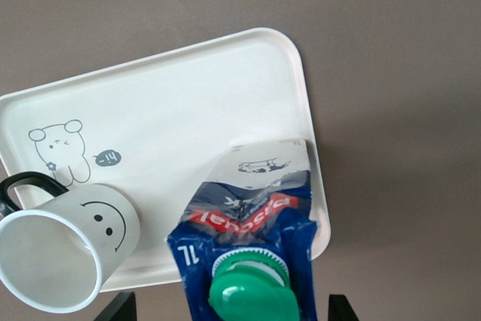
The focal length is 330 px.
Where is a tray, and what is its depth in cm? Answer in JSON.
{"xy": [143, 127], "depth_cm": 31.2}
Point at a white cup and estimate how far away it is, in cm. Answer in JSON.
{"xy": [56, 249], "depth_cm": 31.5}
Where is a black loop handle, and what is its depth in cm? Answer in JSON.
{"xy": [2, 203], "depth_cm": 26.9}
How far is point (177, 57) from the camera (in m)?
0.290
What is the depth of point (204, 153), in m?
0.313
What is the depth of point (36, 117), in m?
0.319
